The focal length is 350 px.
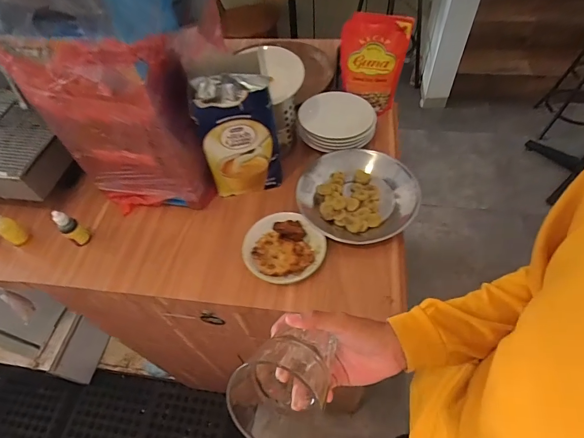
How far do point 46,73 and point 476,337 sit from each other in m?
0.62

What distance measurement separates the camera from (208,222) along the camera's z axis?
0.66m

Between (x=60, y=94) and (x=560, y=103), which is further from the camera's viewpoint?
(x=560, y=103)

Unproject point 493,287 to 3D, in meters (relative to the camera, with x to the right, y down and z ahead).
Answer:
(0.230, 0.079, 0.402)

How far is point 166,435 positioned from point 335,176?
4.012ft

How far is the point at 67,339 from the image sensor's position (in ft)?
4.20

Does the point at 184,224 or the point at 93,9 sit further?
the point at 184,224

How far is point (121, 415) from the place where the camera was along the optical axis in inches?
53.70

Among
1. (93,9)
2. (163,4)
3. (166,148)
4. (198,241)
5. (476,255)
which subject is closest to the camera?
(93,9)

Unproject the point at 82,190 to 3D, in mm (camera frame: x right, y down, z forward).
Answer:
(-436, -60, 733)

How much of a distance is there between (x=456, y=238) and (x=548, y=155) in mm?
722

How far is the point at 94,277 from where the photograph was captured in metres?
0.58

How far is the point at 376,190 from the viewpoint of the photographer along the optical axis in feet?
2.12

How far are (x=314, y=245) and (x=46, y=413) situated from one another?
4.818ft

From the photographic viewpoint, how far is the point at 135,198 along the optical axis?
2.171 ft

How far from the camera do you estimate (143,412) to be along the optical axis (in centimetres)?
136.1

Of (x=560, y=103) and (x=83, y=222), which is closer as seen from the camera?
(x=83, y=222)

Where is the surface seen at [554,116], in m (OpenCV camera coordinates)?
(1.460, -0.573, 1.958)

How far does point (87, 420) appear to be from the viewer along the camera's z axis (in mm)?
1366

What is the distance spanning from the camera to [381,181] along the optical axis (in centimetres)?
66.1

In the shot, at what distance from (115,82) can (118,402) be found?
54.43 inches

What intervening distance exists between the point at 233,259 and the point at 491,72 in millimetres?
2120

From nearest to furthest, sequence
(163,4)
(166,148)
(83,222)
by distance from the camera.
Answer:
(163,4)
(166,148)
(83,222)
